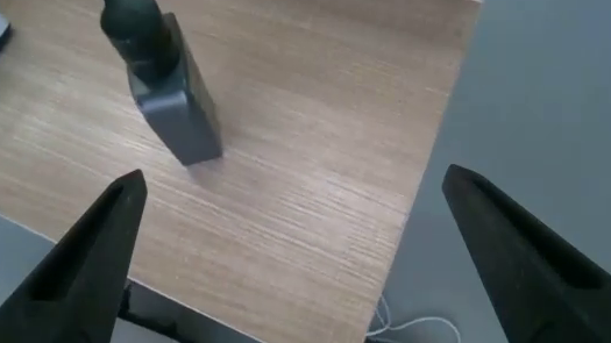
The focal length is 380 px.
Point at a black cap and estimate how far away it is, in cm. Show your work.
Location: (133, 26)
Edge pixels: (113, 44), (162, 19)
Span in the image = sqrt((162 - 113)**2 + (44 - 19)**2) = 55 px
Actual span ~ 2.8 cm
Distance = focal length * actual span / span in the image = 380 * 2.8 / 55 = 19.3 cm
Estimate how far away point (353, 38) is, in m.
0.336
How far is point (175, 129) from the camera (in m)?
0.243
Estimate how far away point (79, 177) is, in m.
0.320
